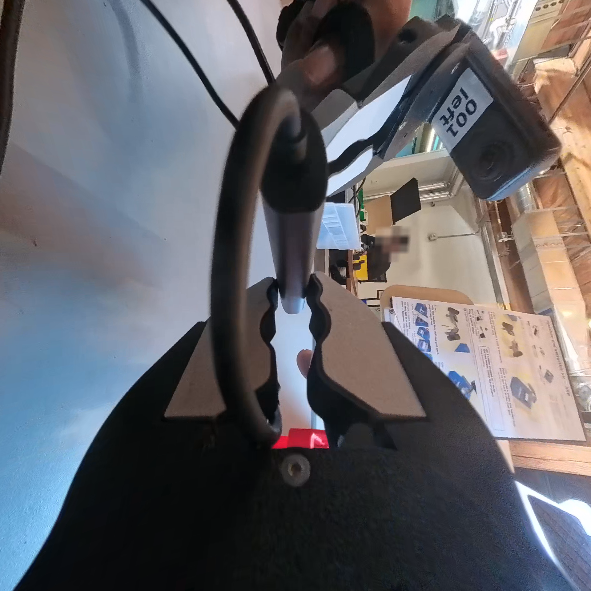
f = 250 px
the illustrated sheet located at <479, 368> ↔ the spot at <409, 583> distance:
65.5 centimetres.
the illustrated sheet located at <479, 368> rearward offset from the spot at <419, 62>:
42.4 centimetres.
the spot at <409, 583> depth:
3.7 centimetres.
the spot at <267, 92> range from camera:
4.4 centimetres.
